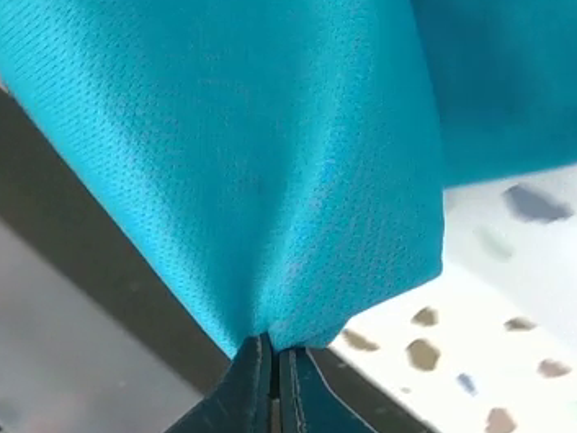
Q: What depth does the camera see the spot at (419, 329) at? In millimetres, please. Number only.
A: 251
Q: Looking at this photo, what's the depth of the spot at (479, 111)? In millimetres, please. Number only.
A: 184
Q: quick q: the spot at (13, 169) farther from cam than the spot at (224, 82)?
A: yes
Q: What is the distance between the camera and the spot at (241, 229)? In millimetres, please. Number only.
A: 130
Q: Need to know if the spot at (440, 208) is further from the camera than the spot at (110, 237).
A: no
